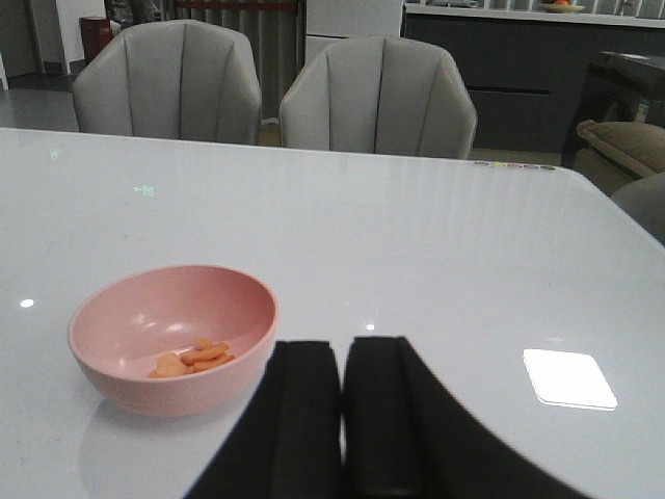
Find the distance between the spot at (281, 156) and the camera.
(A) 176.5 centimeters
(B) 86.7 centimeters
(B) 86.7 centimeters
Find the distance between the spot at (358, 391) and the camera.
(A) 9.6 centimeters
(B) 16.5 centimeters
(A) 9.6 centimeters
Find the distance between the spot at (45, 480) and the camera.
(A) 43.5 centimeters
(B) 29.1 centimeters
(B) 29.1 centimeters
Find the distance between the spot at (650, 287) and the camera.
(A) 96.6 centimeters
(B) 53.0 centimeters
(B) 53.0 centimeters
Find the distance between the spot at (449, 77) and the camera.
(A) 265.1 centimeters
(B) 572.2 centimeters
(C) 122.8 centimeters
(C) 122.8 centimeters
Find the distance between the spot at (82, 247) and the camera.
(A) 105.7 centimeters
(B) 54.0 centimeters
(B) 54.0 centimeters
